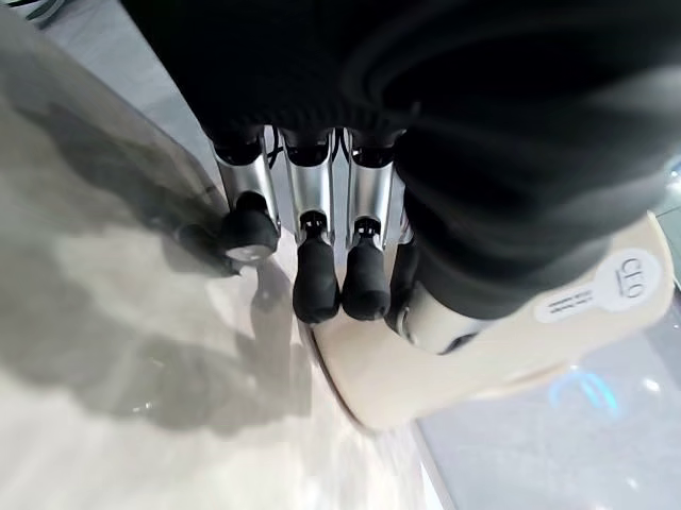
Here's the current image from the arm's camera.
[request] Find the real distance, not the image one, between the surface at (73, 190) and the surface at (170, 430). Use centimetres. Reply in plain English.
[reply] distance from the surface at (73, 190) to the surface at (170, 430) is roughly 4.8 cm
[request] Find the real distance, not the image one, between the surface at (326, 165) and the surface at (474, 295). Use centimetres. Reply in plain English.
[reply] distance from the surface at (326, 165) to the surface at (474, 295) is roughly 7.8 cm
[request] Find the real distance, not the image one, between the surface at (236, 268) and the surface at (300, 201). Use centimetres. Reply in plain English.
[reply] distance from the surface at (236, 268) to the surface at (300, 201) is roughly 3.8 cm
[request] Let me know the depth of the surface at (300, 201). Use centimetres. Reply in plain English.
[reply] Relative to the camera, the surface at (300, 201) sits at a depth of 13.4 cm.
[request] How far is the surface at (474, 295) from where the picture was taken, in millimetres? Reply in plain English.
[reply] The estimated depth of the surface at (474, 295) from the camera is 77 mm.
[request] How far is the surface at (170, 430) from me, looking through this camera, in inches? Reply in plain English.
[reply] Looking through the camera, the surface at (170, 430) is about 2.4 in away.
